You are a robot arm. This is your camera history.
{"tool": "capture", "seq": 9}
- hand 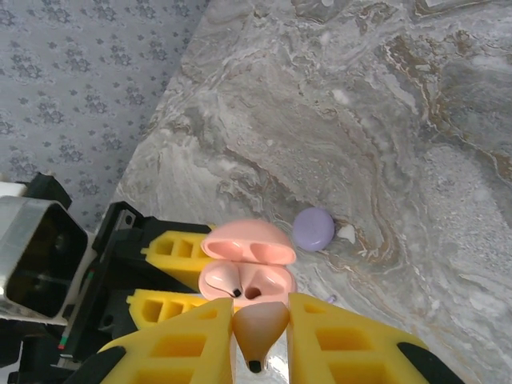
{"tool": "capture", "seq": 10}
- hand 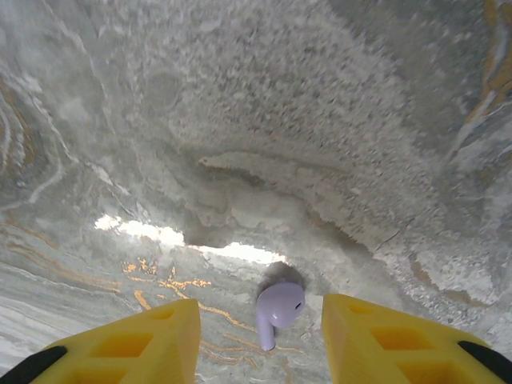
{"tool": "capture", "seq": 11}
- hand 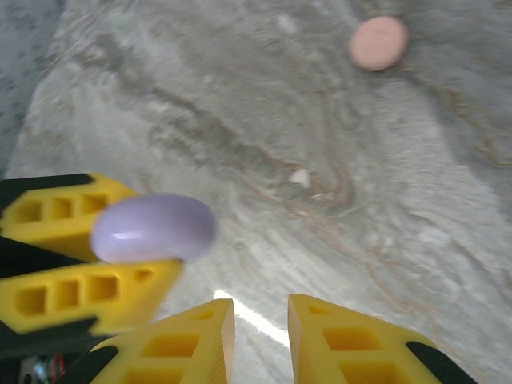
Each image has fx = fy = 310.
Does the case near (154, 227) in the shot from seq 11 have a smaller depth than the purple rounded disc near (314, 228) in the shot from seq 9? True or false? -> true
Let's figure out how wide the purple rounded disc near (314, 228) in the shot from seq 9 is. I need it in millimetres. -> 47
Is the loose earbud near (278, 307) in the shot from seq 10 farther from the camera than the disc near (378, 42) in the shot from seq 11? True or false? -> false
